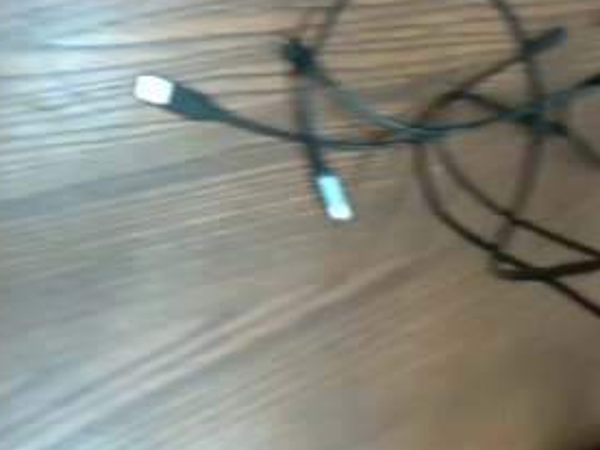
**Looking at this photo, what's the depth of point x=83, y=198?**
It's about 37.1 centimeters away.

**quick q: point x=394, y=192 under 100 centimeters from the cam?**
yes

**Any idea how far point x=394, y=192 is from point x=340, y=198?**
They're about 3.9 centimeters apart.

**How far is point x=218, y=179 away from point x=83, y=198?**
Roughly 7.5 centimeters in a straight line.

